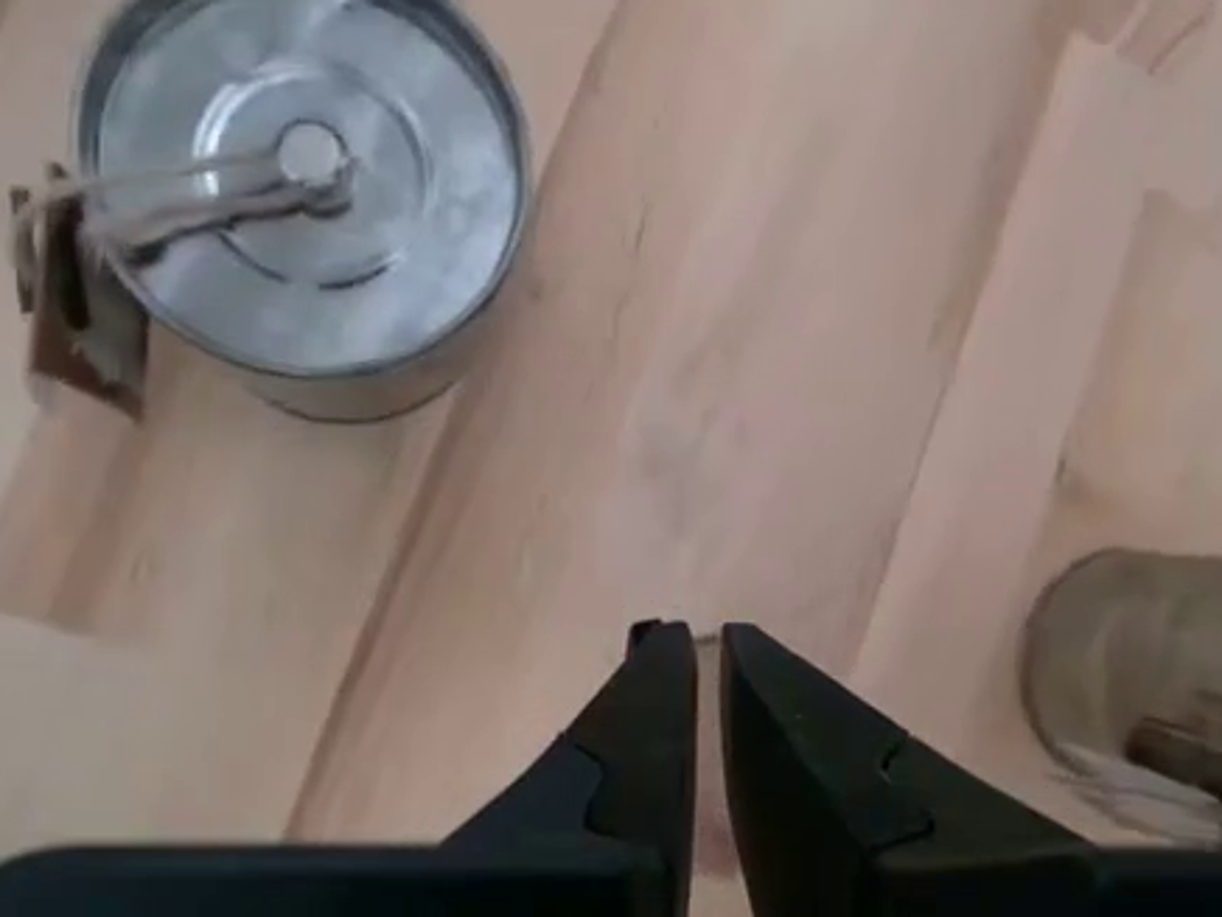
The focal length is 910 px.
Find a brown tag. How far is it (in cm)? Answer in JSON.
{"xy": [91, 321], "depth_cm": 15.6}
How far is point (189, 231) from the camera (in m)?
0.153
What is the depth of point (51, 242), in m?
0.145
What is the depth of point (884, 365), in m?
0.281
